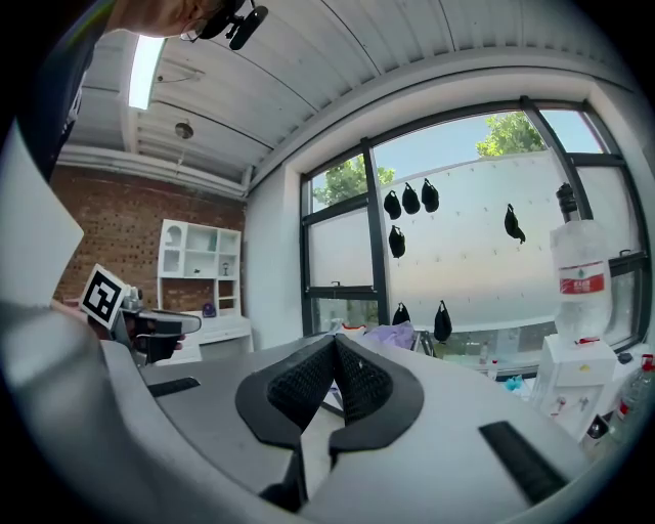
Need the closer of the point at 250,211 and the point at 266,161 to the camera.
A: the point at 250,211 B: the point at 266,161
B
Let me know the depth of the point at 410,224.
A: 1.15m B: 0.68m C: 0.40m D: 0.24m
A
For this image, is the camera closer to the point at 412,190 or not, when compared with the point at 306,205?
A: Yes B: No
A
